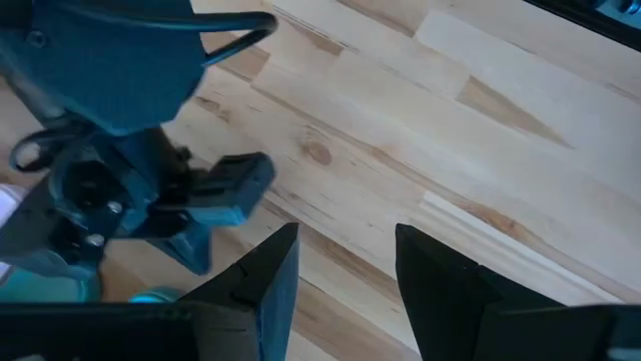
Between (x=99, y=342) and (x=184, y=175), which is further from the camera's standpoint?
(x=184, y=175)

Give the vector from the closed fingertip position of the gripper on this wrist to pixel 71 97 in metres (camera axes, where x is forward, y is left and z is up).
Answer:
(0.032, 0.121, 0.057)

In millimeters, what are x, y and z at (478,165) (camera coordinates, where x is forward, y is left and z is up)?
(314, -151, 17)

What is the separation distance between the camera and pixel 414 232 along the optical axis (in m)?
0.099

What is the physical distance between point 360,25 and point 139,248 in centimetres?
32.2

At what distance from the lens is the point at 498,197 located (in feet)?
1.012

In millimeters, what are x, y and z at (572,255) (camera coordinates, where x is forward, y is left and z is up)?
(296, -230, -66)

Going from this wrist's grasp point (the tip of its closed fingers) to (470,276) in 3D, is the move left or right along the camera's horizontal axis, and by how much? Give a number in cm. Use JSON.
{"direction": "right", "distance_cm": 2.2}

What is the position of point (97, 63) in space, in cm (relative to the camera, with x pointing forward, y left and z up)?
(14.5, 10.1, 5.4)

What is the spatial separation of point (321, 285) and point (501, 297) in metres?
0.257

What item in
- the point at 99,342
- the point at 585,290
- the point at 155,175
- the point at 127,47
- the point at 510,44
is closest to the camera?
the point at 99,342

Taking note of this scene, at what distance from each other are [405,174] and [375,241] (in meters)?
0.071

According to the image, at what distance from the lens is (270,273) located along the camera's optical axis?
0.069 metres

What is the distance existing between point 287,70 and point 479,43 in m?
0.201

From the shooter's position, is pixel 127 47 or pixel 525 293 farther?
pixel 127 47

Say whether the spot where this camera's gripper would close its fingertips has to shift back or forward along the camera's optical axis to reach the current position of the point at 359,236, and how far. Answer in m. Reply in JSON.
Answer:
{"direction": "forward", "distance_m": 0.200}

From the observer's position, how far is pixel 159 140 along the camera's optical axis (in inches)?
8.52

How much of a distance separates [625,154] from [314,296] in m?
0.325

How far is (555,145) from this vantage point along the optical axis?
0.313 m

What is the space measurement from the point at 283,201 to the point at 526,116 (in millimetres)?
254

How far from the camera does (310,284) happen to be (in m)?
0.305

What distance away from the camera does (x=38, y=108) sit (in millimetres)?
164

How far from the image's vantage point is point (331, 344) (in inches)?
11.63

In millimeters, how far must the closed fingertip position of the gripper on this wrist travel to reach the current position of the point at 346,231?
204

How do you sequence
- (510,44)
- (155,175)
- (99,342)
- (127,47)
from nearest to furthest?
(99,342), (127,47), (155,175), (510,44)

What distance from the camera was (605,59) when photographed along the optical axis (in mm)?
322

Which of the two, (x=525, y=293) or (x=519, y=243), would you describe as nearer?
(x=525, y=293)
